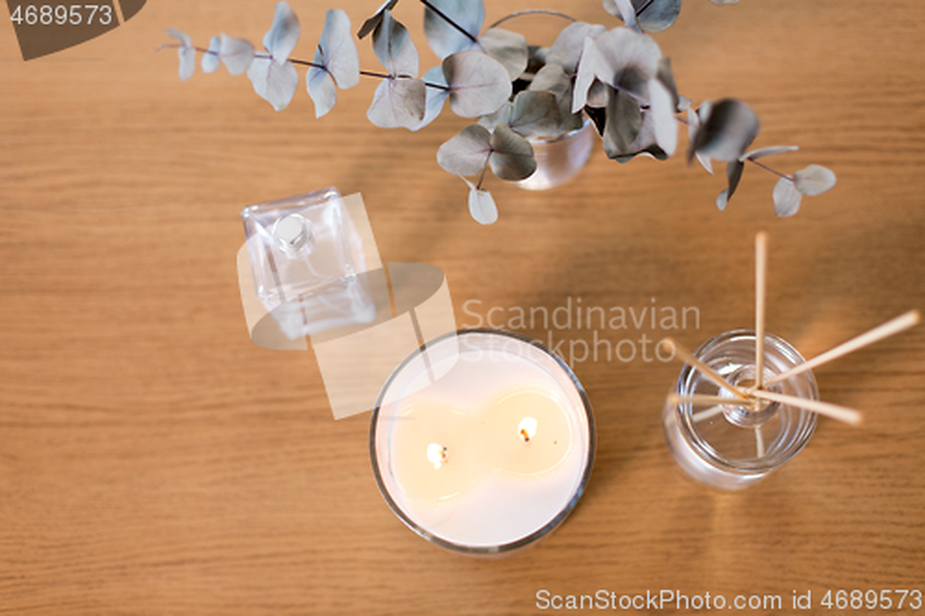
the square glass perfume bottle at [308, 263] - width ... 60mm.
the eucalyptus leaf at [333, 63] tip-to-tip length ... 43mm.
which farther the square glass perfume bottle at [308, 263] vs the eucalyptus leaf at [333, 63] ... The square glass perfume bottle.
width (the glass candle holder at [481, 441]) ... 109mm.
